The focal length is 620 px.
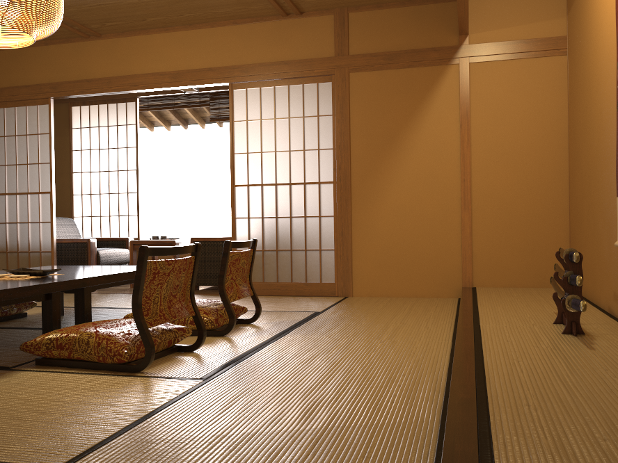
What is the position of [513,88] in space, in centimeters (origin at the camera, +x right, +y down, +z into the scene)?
(165, -115, 500)

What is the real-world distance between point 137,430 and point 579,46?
3980 mm

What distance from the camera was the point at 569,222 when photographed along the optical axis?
489 centimetres

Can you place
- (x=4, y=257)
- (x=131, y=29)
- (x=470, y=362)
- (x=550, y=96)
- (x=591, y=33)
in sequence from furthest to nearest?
1. (x=4, y=257)
2. (x=131, y=29)
3. (x=550, y=96)
4. (x=591, y=33)
5. (x=470, y=362)

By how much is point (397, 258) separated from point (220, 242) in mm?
1806

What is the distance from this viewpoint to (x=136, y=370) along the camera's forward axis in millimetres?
2633

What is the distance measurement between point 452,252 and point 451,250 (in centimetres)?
2

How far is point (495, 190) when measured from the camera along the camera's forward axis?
5043 mm

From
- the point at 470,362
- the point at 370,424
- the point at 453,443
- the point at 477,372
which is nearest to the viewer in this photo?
the point at 453,443

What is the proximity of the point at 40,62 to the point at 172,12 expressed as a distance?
5.46 ft

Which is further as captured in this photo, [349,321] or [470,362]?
[349,321]

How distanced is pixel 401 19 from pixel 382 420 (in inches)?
161

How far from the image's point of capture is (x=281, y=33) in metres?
5.48

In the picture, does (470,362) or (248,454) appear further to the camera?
(470,362)

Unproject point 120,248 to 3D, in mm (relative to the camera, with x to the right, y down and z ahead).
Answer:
(-2139, 193, 6965)

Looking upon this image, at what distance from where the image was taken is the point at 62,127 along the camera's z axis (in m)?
8.00

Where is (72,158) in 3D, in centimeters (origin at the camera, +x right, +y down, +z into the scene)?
(-307, -95, 798)

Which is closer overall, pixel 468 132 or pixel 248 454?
pixel 248 454

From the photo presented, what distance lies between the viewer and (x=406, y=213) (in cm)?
522

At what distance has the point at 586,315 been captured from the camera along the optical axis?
3.45m

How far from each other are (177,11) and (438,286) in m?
3.25

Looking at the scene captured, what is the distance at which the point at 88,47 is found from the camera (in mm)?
5972

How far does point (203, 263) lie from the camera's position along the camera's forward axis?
6.07m
